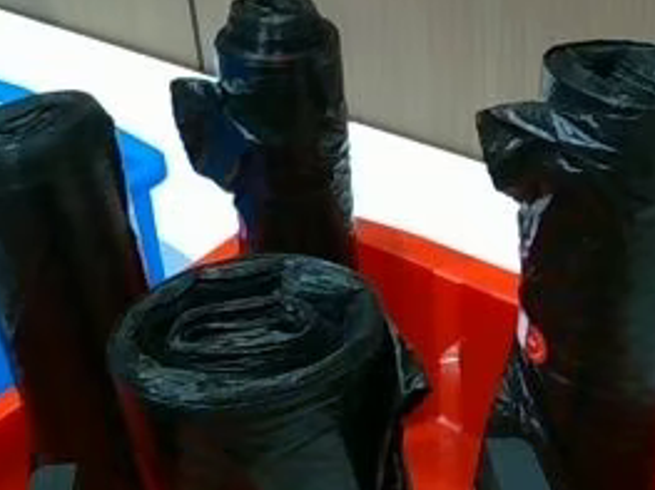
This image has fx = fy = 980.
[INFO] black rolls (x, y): (272,476)
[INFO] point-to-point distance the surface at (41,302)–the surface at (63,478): 0.072 m
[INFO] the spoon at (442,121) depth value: not in this picture
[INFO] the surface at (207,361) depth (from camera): 0.165 m
